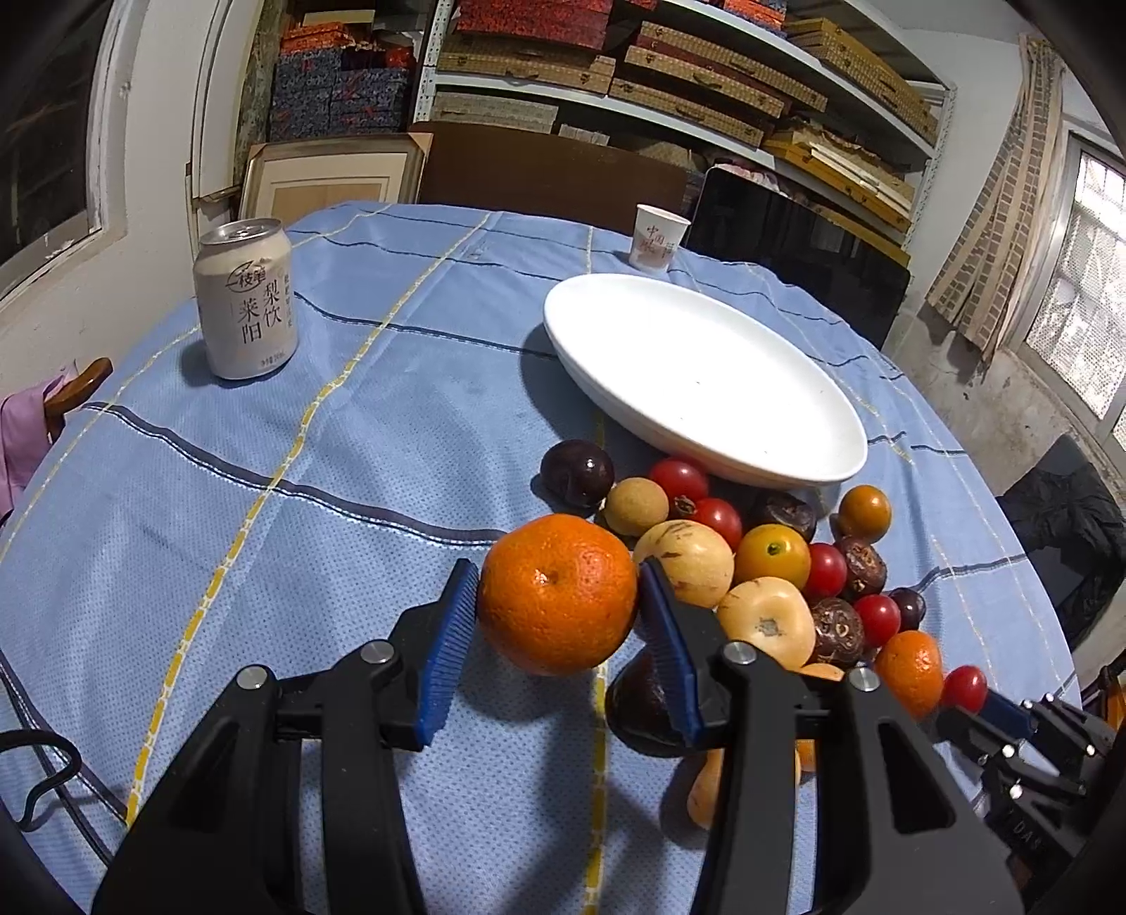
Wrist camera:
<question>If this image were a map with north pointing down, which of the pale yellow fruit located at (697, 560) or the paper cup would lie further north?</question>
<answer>the pale yellow fruit</answer>
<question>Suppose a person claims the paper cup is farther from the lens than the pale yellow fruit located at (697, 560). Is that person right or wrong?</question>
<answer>right</answer>
